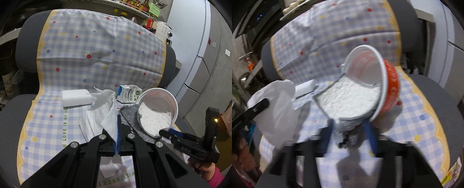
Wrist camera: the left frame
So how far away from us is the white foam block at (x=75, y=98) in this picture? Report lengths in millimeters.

That's 261 mm.

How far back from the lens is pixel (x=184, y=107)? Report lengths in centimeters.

72.2 cm, roughly.

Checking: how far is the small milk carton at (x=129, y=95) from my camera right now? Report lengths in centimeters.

It's roughly 37.3 cm from the lens.

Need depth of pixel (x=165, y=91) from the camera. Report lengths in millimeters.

Approximately 249 mm.

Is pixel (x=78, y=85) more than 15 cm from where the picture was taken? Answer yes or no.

yes

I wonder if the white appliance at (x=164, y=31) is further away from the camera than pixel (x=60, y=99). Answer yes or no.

yes

